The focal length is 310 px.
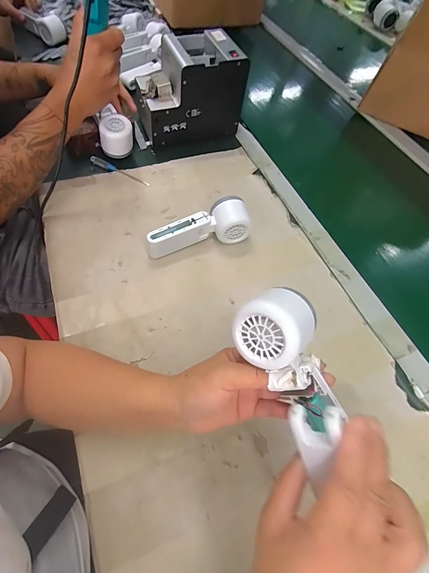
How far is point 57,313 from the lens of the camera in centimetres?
39.8

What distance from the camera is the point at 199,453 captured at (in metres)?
0.337

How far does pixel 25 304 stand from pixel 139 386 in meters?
0.465

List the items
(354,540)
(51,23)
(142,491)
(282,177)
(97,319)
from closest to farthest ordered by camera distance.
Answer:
(354,540)
(142,491)
(97,319)
(282,177)
(51,23)

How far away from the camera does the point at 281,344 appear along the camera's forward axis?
9.63 inches

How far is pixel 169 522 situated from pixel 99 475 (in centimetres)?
8.4

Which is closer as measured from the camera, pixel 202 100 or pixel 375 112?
pixel 202 100

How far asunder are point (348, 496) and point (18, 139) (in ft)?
1.720

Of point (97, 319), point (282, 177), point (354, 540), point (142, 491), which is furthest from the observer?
point (282, 177)

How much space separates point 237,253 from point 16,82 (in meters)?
0.565

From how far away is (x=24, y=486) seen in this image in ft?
1.098

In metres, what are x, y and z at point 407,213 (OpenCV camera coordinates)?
(0.518, -0.202, 0.916)

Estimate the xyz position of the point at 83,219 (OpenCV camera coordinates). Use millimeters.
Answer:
(-221, -112, 485)

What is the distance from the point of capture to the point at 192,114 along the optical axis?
0.572 m

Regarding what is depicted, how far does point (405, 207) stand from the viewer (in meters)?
0.911

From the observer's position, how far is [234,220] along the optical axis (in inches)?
18.33

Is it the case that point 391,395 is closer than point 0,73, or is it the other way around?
point 391,395

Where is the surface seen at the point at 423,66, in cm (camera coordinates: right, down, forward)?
(40.1, -43.4, 65.5)

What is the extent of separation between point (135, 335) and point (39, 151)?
11.77 inches

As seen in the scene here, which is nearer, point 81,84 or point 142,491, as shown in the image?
point 142,491

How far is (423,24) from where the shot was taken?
1.982ft

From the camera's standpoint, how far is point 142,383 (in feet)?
0.943

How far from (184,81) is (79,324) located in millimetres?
431
